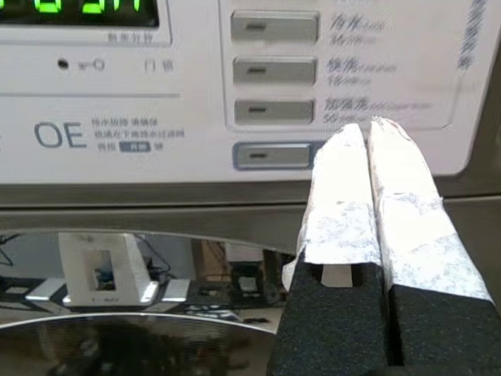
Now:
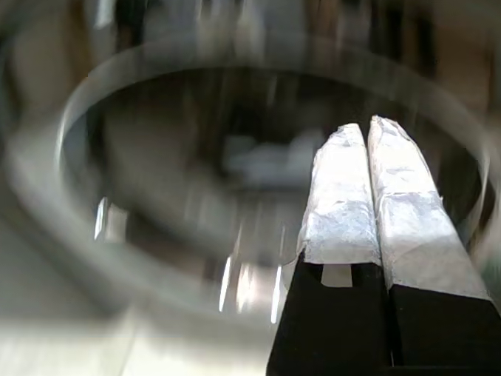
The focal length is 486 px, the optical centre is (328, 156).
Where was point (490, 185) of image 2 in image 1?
out of view
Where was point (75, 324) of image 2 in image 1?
out of view
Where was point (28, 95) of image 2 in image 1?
out of view
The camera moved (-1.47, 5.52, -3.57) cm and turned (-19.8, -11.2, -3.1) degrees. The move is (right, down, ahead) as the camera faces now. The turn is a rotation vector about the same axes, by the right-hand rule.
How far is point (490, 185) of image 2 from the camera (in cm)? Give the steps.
Same point in image 1: out of view, so can't triangulate
Estimated depth: about 39.9 cm
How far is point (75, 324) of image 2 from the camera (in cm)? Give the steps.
Same point in image 1: out of view, so can't triangulate
Estimated depth: about 97.2 cm
